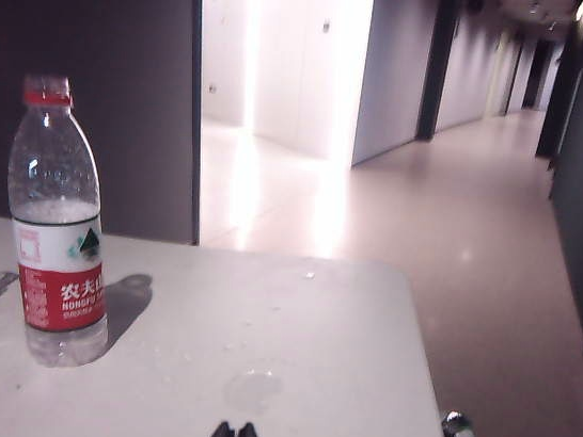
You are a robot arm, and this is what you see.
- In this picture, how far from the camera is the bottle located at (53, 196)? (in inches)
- 14.2 inches, roughly.
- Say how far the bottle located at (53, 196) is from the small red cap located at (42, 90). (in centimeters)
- Straight line: 7.7 centimeters.
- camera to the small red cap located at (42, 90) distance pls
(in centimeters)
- It's about 35.4 centimeters away.
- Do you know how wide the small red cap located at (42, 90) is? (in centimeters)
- 2.1 centimeters or so.
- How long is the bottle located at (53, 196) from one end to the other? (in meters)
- around 0.229 meters
